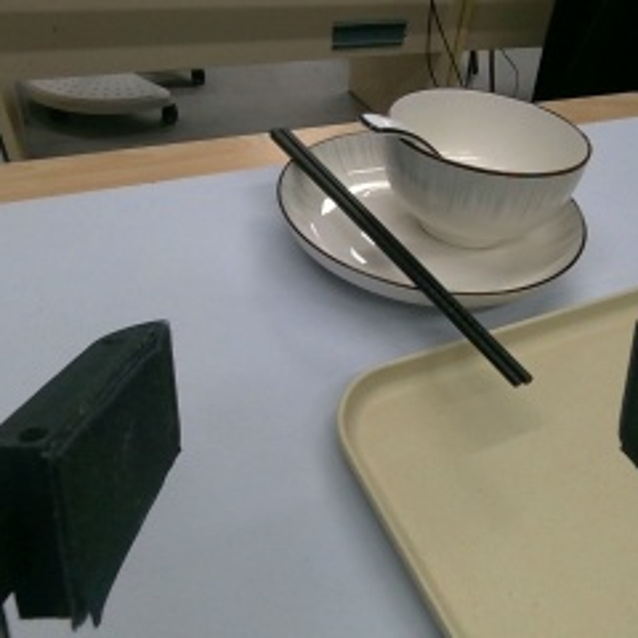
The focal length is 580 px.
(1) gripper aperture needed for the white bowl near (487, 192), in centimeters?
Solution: 9.8 cm
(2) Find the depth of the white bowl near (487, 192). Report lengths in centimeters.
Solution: 28.8 cm
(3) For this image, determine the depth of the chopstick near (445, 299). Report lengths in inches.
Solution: 10.3 in
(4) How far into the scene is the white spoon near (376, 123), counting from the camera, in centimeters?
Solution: 27.1 cm
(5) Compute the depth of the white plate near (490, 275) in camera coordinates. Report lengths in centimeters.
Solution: 32.7 cm
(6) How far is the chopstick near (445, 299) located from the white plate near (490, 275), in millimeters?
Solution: 78 mm
